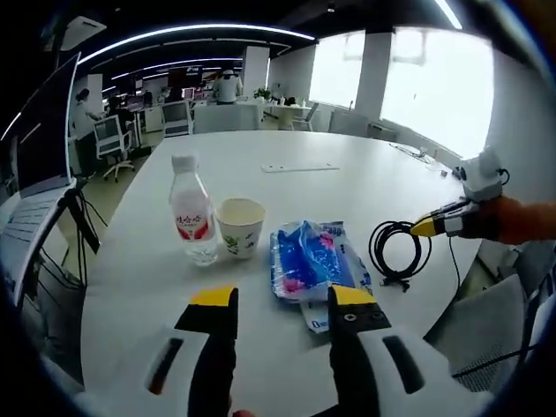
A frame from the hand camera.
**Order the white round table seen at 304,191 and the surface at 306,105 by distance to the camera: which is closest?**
the white round table seen at 304,191

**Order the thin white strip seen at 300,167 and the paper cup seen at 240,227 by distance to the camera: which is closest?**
the paper cup

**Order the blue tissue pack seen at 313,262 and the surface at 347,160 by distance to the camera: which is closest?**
the blue tissue pack seen at 313,262

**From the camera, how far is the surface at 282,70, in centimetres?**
493.3 cm

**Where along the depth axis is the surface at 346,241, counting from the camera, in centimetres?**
33.6 cm

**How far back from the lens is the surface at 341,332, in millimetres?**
66 mm

